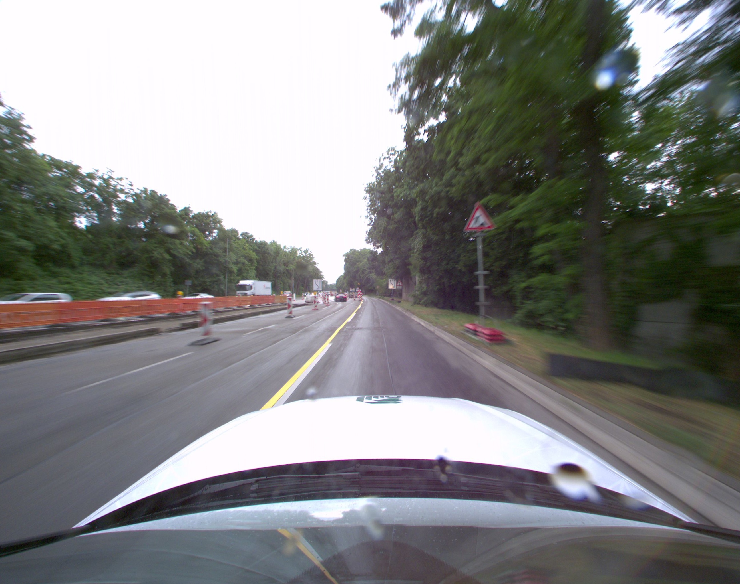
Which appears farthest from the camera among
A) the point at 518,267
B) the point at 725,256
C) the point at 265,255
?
the point at 265,255

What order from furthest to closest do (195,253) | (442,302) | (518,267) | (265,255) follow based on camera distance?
(265,255), (195,253), (442,302), (518,267)

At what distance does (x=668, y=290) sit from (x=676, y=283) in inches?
9.4

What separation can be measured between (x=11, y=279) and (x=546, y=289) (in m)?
35.9

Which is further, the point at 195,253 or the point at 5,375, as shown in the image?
the point at 195,253

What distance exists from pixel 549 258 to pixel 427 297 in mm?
15920

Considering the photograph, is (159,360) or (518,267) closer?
(159,360)

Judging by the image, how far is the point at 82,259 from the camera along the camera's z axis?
2845 cm

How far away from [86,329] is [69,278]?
2029cm

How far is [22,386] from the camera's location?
4.62 meters

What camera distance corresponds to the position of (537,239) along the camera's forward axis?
12.3 meters

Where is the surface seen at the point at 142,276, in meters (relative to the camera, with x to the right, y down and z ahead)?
(-27.64, -1.66, 32.88)

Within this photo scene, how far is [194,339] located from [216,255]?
3793 cm

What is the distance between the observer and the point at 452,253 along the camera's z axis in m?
19.2

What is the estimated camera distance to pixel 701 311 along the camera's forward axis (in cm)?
738

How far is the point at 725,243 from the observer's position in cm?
721

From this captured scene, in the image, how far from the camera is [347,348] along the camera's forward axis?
7.50m

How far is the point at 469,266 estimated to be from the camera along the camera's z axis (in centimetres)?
1506

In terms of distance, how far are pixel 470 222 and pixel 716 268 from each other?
644 cm

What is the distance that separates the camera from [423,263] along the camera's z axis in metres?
16.7

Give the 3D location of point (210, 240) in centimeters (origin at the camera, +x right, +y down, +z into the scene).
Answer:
(-2547, -757, 4277)

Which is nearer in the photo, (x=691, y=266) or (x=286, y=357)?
(x=286, y=357)

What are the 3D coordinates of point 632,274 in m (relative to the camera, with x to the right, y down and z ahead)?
(7.74, -0.47, 8.32)
